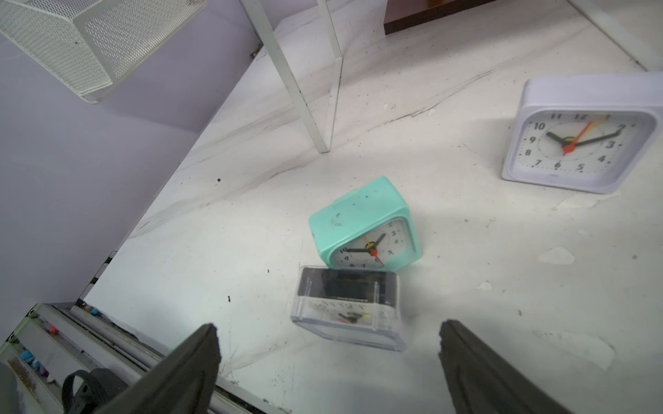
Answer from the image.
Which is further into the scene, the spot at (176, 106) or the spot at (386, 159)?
From the camera's viewpoint, the farther of the spot at (176, 106) and the spot at (386, 159) is the spot at (176, 106).

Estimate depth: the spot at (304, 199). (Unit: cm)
The spot at (304, 199) lies at roughly 25.2 centimetres from the camera.

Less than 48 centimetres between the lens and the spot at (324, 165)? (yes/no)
yes

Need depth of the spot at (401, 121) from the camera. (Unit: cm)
The estimated depth of the spot at (401, 121) from the camera is 26.0 centimetres.

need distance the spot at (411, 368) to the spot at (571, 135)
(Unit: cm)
The real-world distance between the spot at (411, 368) and the spot at (571, 135) is approximately 16.2 centimetres.

